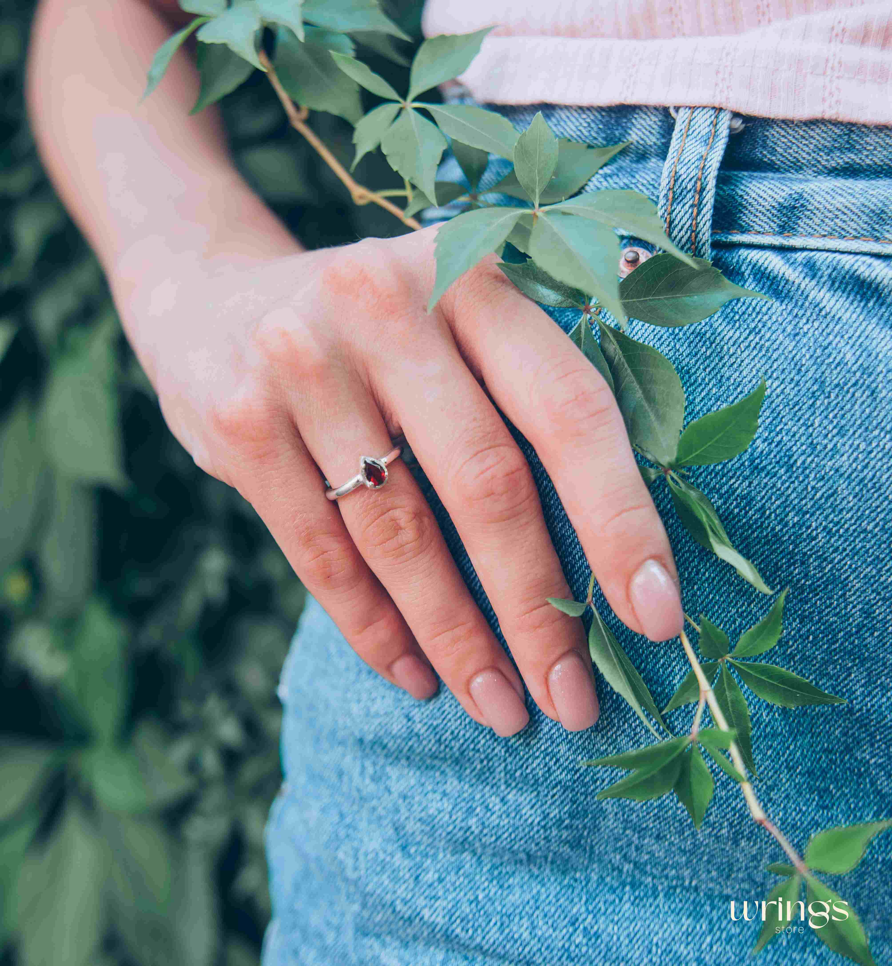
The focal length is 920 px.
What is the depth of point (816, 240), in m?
0.221
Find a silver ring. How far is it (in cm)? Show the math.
Location: (366, 474)
Endpoints: (329, 498), (402, 450)
Size in the image = √((402 - 329)² + (498 - 450)²) = 87 px
Real size ≈ 2.1 cm
Distance from the camera = focal length × real size / size in the image = 920 × 2.1 / 87 = 22.2 cm
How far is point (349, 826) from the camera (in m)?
0.264
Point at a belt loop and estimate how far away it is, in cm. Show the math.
Location: (694, 177)
Endpoints: (684, 250), (702, 107)
Size in the image = √((702 - 684)² + (250 - 107)²) = 144 px
Real size ≈ 3.5 cm
Distance from the camera = focal length × real size / size in the image = 920 × 3.5 / 144 = 22.4 cm
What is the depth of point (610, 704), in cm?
23.0
